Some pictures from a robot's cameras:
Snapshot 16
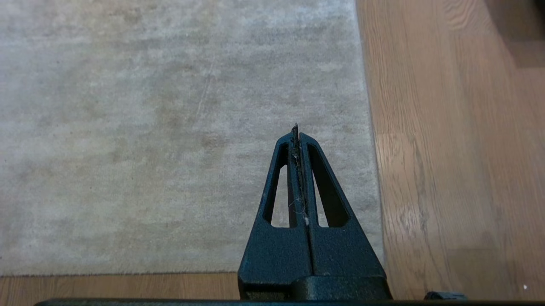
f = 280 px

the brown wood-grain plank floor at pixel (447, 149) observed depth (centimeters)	71
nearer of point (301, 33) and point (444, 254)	point (444, 254)
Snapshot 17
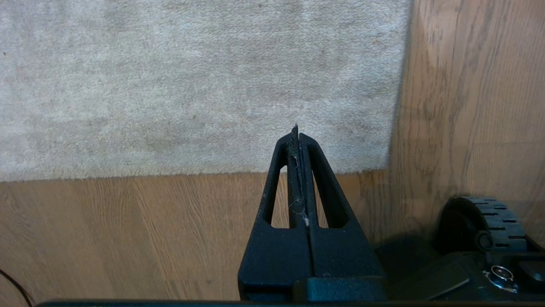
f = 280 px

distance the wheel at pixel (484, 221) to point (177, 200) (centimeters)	55
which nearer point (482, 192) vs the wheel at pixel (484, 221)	wheel at pixel (484, 221)
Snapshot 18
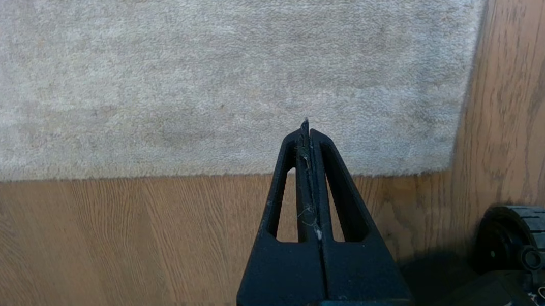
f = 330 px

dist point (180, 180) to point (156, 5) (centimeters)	26
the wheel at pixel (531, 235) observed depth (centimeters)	42
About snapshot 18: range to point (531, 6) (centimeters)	40
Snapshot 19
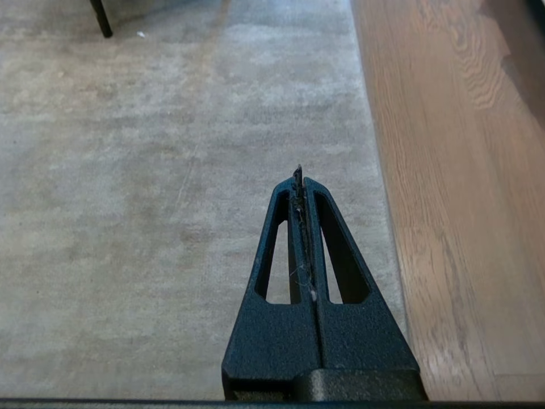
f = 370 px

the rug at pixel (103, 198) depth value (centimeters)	85
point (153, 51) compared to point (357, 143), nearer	point (357, 143)
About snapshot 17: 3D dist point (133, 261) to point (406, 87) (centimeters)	69
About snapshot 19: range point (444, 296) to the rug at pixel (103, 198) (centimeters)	78
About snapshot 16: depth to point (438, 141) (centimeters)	72
